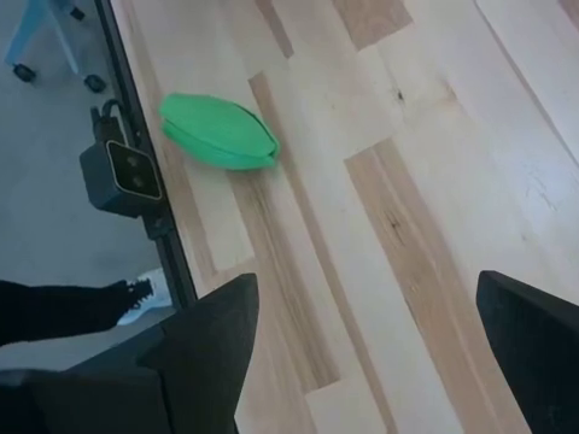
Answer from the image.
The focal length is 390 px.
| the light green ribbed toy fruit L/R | left |
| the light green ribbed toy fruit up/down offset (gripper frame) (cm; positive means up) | +2.1 |
